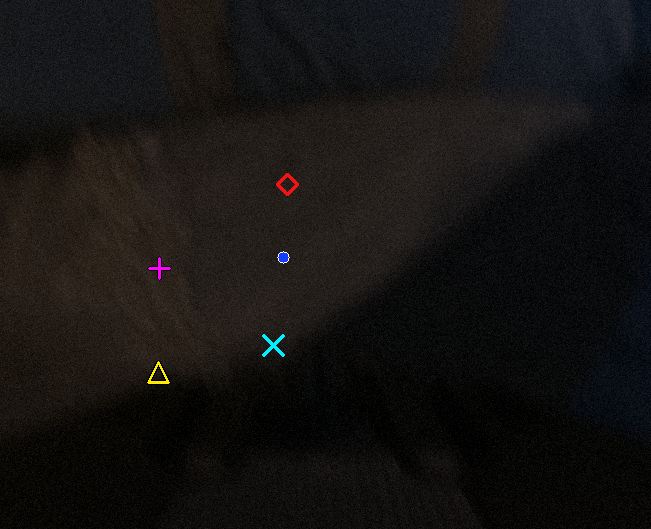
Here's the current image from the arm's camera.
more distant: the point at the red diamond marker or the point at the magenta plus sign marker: point at the red diamond marker
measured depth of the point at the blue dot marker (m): 0.18
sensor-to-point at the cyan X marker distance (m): 0.15
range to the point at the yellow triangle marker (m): 0.14
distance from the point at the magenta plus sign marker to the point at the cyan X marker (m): 0.06
